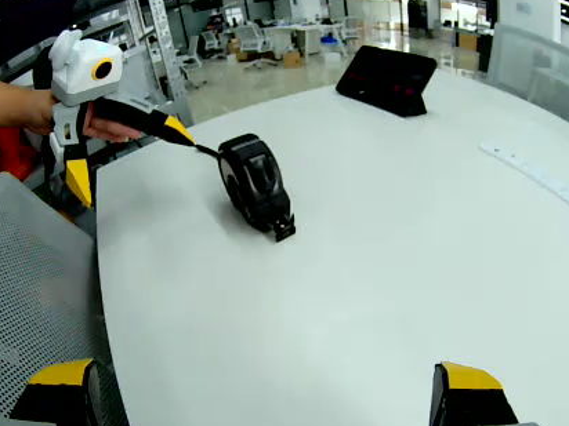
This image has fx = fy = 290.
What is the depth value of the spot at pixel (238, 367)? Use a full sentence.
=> Seen from the camera, the spot at pixel (238, 367) lies at a depth of 0.19 m.
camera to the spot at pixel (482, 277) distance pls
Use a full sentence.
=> The camera's distance to the spot at pixel (482, 277) comes out to 0.22 m.
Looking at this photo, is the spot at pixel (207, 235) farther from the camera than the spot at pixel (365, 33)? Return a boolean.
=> false
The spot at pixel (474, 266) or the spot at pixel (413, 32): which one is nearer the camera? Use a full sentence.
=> Of the spot at pixel (474, 266) and the spot at pixel (413, 32), the one in front from the camera's view is the spot at pixel (474, 266).
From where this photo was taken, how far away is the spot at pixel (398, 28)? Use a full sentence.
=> The camera is separated from the spot at pixel (398, 28) by 4.53 m.
